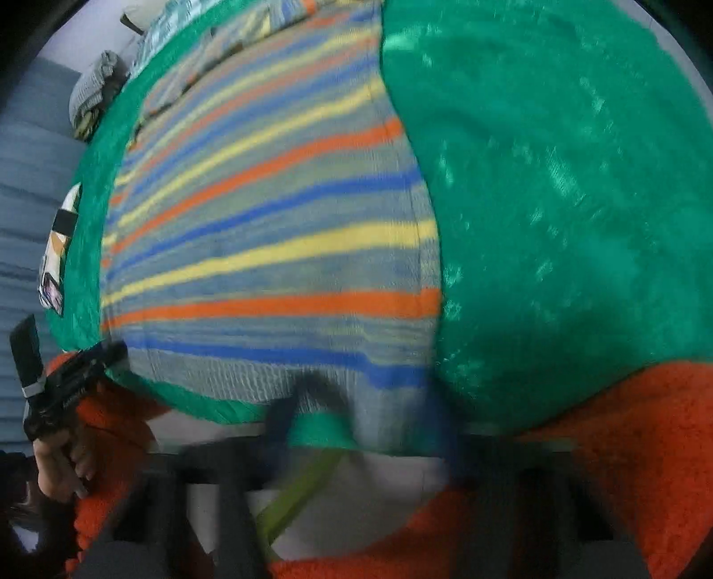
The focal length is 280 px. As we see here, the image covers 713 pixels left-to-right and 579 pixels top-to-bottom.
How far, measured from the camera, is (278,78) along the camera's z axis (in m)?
0.135

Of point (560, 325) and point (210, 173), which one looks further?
point (210, 173)

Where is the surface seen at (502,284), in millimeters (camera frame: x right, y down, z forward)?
(51, -8, 88)

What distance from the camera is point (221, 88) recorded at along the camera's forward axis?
0.160m

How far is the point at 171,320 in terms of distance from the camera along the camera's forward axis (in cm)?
15.1

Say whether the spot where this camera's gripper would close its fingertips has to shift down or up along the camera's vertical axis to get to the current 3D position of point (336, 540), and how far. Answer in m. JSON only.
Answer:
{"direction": "down", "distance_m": 0.734}

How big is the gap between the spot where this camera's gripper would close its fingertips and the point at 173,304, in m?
0.131

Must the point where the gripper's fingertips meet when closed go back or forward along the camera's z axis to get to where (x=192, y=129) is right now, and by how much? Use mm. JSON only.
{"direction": "forward", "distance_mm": 36}

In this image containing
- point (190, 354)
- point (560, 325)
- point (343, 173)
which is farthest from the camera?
point (190, 354)

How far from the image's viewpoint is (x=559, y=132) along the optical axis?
0.077 meters

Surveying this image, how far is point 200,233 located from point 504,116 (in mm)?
176

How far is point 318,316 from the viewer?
11.3 cm

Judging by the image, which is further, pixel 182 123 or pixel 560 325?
pixel 182 123

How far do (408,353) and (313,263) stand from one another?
0.177 ft

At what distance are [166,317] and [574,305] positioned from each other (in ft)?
0.731

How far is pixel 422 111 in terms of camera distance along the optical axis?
0.100 meters

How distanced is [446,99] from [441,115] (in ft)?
0.038

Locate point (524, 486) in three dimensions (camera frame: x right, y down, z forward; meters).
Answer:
(0.044, 0.048, 0.052)

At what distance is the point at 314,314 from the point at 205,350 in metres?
0.075

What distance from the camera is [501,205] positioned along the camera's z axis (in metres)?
0.090

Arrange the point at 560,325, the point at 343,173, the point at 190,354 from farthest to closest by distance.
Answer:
the point at 190,354 > the point at 343,173 > the point at 560,325

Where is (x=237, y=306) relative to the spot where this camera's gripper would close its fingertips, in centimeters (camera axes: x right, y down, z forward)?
(-6.3, -3.6, 0.0)

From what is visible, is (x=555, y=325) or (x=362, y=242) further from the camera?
(x=362, y=242)

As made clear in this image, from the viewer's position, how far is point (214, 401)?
13.5 centimetres

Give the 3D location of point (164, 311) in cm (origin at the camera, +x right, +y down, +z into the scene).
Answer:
(-13.4, 0.4, 15.5)

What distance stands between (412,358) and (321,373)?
0.038 metres

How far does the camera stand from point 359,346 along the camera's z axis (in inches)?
4.12
